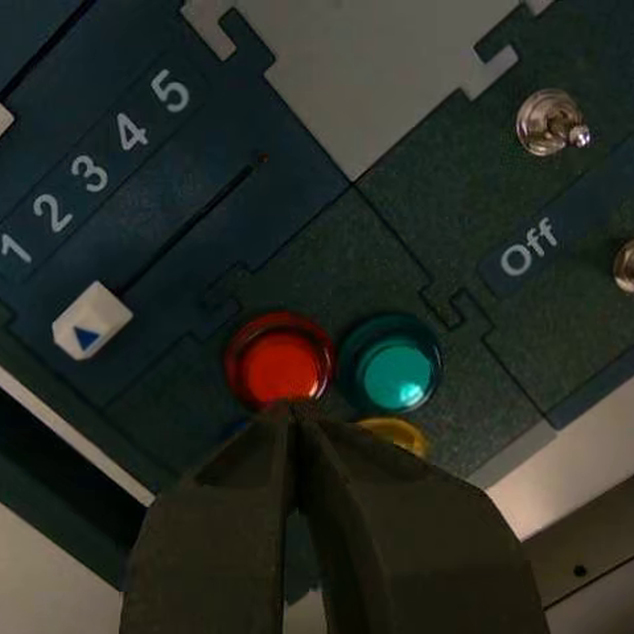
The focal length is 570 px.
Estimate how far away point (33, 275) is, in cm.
15.8
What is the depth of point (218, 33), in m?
0.142
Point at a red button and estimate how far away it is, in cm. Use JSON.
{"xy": [279, 362], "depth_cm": 16.4}
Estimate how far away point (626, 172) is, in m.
0.160
